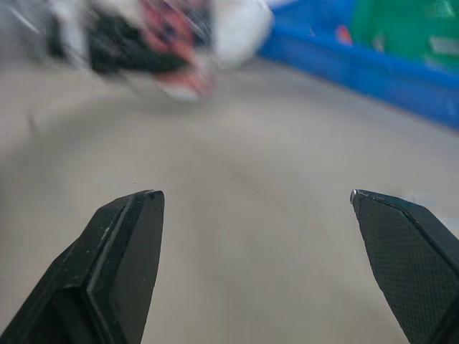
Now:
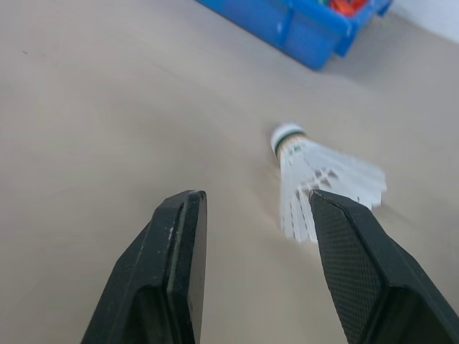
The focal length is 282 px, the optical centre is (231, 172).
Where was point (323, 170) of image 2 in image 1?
out of view
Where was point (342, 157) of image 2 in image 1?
out of view
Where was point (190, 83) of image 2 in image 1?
[384, 182]
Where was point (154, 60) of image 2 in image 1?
[345, 162]
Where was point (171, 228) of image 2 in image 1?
on the gripper
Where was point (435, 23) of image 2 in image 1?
out of view
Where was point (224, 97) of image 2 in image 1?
[421, 193]
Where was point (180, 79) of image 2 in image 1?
[374, 179]
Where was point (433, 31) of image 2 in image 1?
out of view
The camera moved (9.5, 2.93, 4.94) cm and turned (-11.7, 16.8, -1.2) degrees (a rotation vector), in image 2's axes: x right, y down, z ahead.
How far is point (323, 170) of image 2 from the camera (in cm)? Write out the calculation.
Same point in image 1: out of view, so can't triangulate
Estimated depth: about 17.4 cm
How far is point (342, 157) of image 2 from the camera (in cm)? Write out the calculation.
Same point in image 1: out of view, so can't triangulate
Estimated depth: about 17.9 cm
